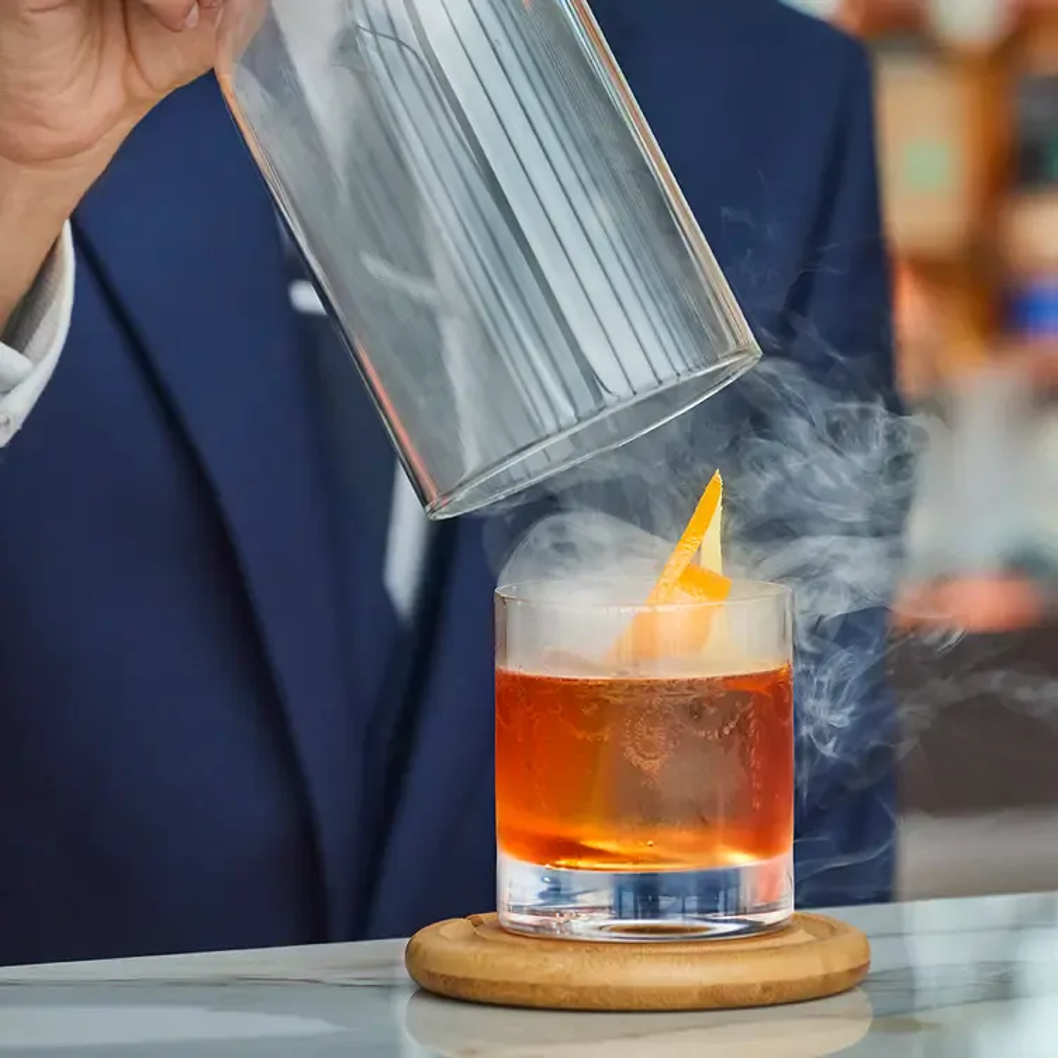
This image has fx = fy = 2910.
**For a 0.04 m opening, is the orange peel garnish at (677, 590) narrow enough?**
yep

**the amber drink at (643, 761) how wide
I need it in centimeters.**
I'd say 8.3 cm.

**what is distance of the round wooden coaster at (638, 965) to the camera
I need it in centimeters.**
About 78.8 cm.

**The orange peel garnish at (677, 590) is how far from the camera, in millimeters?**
Roughly 820 mm.

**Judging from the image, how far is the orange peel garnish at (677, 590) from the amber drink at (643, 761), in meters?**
They're about 0.050 m apart.

